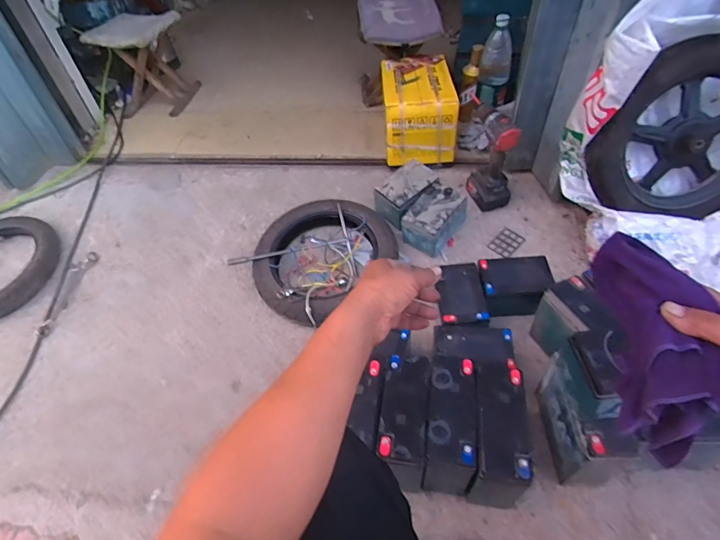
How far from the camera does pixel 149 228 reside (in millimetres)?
1199

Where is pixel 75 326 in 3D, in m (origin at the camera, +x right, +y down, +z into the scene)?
(-0.706, 0.139, 1.029)

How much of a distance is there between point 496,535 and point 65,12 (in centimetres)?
233.1

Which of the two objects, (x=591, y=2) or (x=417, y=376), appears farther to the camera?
(x=591, y=2)

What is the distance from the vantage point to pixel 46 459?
2.728 ft

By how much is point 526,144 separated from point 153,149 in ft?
3.919

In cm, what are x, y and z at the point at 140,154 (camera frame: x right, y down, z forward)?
(-74.0, -39.1, 139.7)

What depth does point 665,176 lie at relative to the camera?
37.94 inches

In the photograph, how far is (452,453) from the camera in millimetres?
630

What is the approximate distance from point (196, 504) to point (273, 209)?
98.7 cm

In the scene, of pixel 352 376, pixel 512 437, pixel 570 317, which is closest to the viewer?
pixel 352 376

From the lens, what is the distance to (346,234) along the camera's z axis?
1.090 metres

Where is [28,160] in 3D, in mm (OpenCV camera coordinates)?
(-1056, -349, 1317)

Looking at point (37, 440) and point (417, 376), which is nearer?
point (417, 376)

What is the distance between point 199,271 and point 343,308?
80.6cm

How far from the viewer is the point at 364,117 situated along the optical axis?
57.46 inches

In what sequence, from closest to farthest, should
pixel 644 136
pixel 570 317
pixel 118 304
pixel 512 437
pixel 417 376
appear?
1. pixel 512 437
2. pixel 417 376
3. pixel 570 317
4. pixel 644 136
5. pixel 118 304

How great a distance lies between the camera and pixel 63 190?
1308 millimetres

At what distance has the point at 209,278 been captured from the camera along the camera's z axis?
3.599 feet

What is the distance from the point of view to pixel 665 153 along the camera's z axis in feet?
2.923

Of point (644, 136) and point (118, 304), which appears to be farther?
point (118, 304)

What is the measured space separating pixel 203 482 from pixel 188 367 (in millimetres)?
716

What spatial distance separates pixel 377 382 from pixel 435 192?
551 mm
